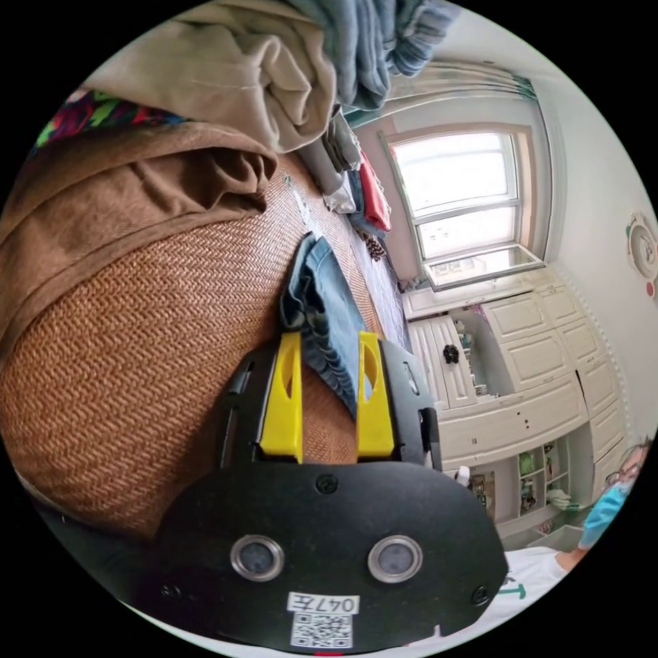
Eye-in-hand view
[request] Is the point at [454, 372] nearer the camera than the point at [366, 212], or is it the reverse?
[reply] The point at [366, 212].
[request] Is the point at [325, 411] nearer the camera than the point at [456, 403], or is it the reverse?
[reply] The point at [325, 411].
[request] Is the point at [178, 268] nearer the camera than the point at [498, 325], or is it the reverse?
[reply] The point at [178, 268].
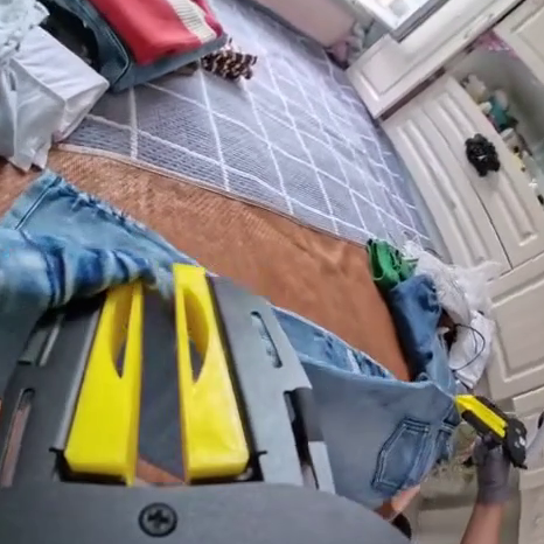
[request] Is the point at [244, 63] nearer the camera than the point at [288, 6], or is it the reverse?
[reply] The point at [244, 63].
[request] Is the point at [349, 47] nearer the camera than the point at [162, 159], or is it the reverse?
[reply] The point at [162, 159].
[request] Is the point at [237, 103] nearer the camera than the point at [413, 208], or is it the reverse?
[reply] The point at [237, 103].
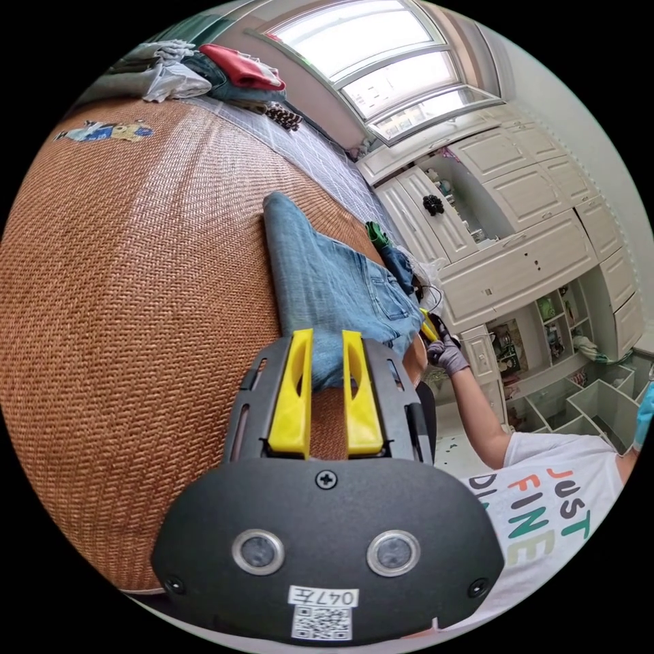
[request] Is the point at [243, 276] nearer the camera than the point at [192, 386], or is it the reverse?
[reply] The point at [192, 386].
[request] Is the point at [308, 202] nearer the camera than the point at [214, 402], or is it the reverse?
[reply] The point at [214, 402].
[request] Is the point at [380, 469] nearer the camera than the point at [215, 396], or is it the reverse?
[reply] The point at [380, 469].
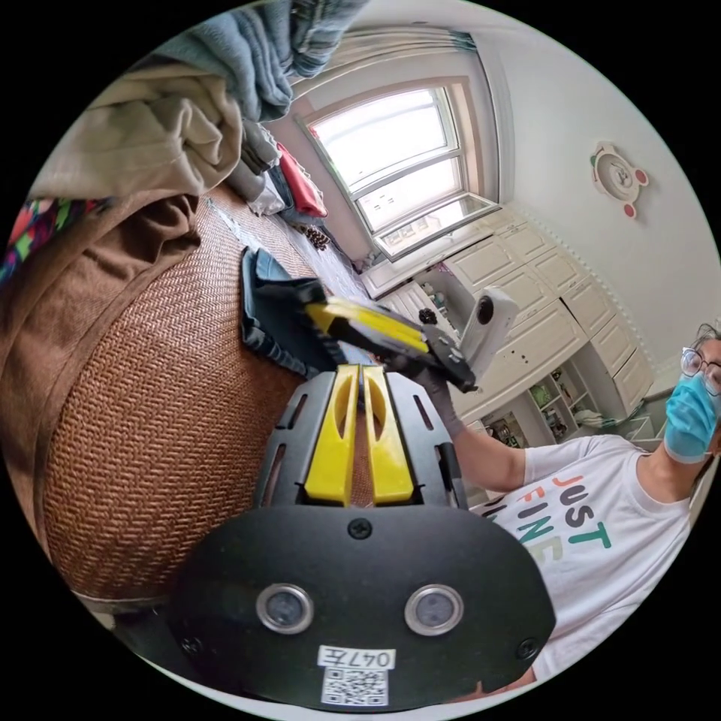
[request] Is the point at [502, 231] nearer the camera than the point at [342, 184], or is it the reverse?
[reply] The point at [342, 184].
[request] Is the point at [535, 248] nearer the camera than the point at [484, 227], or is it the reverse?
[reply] The point at [535, 248].
